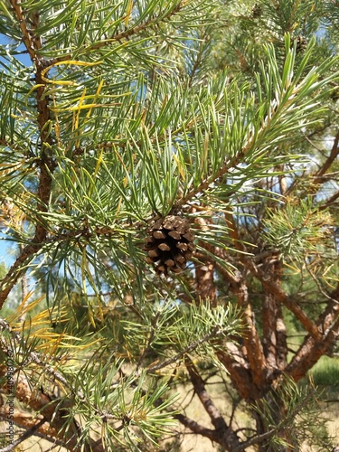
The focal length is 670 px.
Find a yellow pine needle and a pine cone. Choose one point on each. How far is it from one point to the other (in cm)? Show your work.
Yellow pine needle: pixel (65, 63), depth ≈ 57.1 cm
Pine cone: pixel (169, 244), depth ≈ 56.8 cm
Gap in the image plane ≈ 17.7 cm
Depth gap = 57.1 - 56.8 = 0.3 cm
Straight-line distance = √(gap in the image plane² + depth gap²) = √(17.7² + 0.3²) = 17.7 cm
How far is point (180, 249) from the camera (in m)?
0.577
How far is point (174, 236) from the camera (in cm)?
56.0
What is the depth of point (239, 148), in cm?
54.6
